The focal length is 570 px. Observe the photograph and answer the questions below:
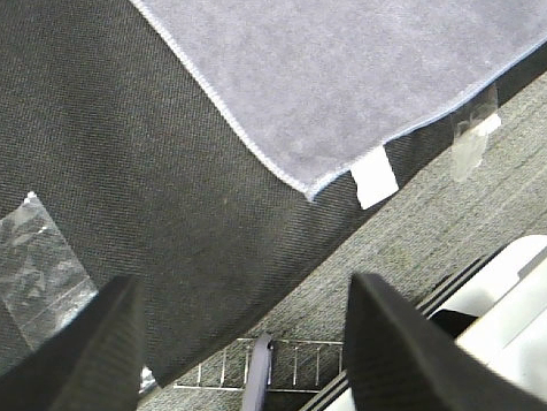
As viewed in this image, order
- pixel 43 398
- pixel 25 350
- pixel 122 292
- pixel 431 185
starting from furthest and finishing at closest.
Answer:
pixel 431 185, pixel 25 350, pixel 122 292, pixel 43 398

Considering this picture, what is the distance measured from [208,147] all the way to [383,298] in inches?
9.94

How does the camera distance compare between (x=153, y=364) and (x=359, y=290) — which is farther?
(x=153, y=364)

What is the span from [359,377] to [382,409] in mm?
12

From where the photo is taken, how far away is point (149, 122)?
34.5cm

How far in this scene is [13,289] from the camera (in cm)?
31.2

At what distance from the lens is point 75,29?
0.356 meters

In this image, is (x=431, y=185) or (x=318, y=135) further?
(x=431, y=185)

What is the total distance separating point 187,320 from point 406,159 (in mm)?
167

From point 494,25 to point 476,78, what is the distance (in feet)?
0.144

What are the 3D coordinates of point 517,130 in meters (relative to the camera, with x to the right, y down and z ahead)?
(0.541, -0.168, 1.291)

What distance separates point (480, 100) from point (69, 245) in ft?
0.911

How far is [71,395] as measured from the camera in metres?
0.075

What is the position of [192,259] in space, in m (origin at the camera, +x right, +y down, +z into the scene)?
(-0.047, 0.031, 0.328)

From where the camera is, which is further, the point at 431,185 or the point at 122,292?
the point at 431,185

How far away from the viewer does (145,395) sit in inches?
12.22

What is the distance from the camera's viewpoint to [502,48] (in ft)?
1.258

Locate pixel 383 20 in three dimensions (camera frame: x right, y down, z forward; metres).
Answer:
(0.074, -0.125, 0.380)

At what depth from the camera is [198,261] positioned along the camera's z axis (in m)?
0.328

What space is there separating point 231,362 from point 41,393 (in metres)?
1.008

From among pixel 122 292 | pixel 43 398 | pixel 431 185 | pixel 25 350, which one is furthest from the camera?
pixel 431 185

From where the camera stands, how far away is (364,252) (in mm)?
1179

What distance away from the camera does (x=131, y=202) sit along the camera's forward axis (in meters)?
0.331
